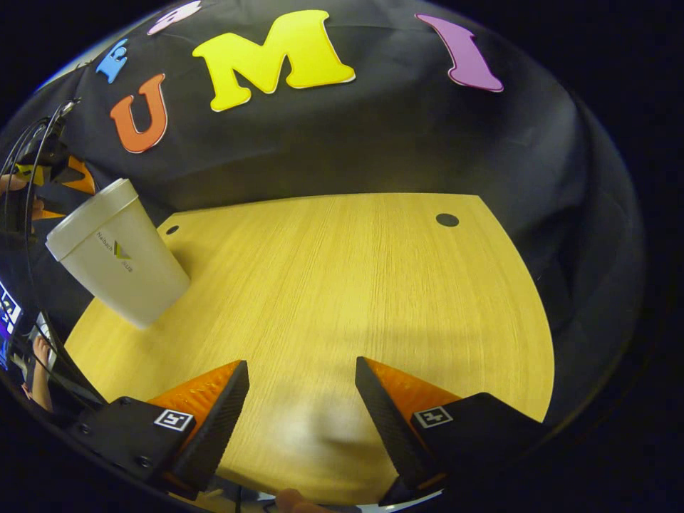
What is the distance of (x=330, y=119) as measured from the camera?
0.415 meters

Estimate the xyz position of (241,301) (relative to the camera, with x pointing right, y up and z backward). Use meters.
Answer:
(-0.173, -0.090, -0.358)

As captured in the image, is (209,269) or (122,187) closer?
(122,187)

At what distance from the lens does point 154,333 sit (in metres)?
0.303

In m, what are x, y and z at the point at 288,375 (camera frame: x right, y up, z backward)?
(-0.063, -0.176, -0.253)

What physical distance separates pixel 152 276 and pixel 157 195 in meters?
0.534

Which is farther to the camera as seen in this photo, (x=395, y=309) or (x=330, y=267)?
(x=330, y=267)

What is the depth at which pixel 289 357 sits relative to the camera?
274 millimetres

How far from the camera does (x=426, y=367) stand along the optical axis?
24.4cm

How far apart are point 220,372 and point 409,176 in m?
0.575

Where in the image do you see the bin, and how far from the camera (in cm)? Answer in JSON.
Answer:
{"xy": [120, 256], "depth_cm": 23.9}

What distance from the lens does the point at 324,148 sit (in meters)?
0.481

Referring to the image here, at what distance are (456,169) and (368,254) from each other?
34.8 centimetres

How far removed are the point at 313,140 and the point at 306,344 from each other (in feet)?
1.569

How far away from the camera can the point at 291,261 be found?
1.405 ft

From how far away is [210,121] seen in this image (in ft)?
1.336

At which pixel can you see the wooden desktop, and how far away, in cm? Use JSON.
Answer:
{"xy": [344, 285], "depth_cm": 36.8}

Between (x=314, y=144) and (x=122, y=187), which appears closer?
(x=122, y=187)

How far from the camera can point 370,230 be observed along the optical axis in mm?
475
